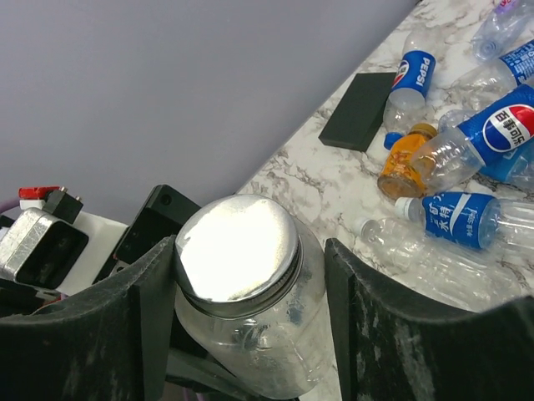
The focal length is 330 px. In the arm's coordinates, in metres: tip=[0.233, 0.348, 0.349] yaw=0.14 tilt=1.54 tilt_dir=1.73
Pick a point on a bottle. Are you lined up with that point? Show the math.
Bottle: at (449, 159)
Where the gripper would land if lowered vertically: (256, 245)
Error right in the image ≈ 0.096 m
Error up in the image ≈ 0.200 m
Image right, in the arm's axes = (cos(yaw), sin(yaw)) = (cos(0.14), sin(0.14)) = (0.990, 0.140)
Image up, in the arm's axes = (-sin(yaw), cos(yaw)) = (-0.140, 0.990)
Move = error right × image right + error up × image up = 0.096 × (0.990, 0.140) + 0.200 × (-0.140, 0.990) = (0.067, 0.211) m
Goal = tip + move = (0.233, 0.348) + (0.067, 0.211) = (0.300, 0.559) m
Distance to move = √(0.067² + 0.211²) = 0.221 m
Lined up (within 0.02 m)? 0.221 ≥ 0.02, so no
